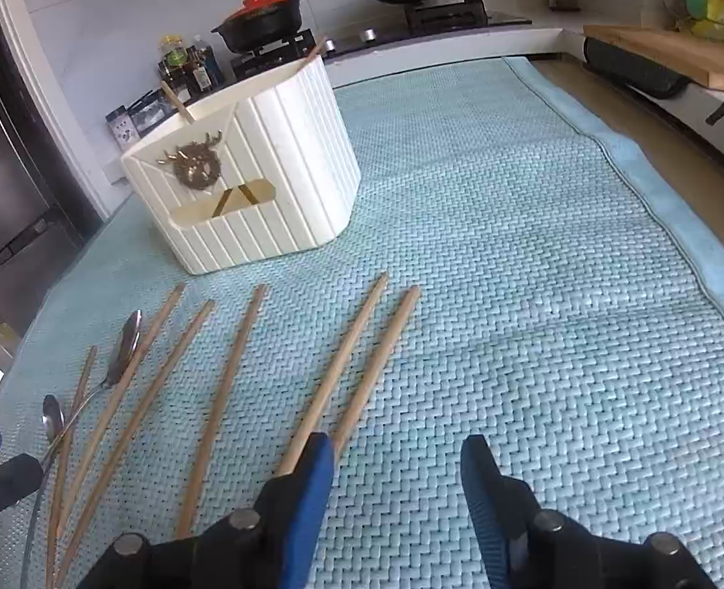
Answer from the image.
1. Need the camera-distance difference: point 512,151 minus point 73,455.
90 mm
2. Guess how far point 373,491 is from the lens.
156 mm
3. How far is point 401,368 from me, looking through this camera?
200 mm
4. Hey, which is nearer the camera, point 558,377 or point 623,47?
point 558,377
